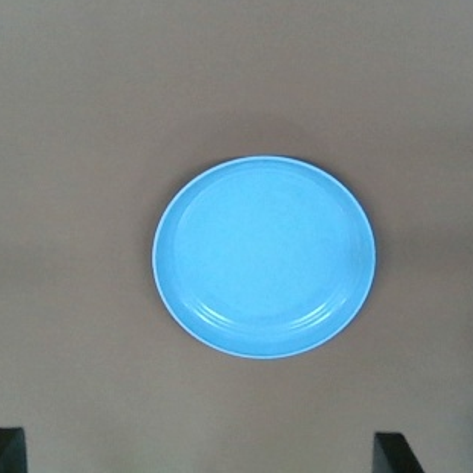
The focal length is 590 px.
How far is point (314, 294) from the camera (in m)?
0.551
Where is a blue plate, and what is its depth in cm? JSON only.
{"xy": [265, 245], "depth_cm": 53.6}
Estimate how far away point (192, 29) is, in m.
0.476
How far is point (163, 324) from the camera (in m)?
0.575
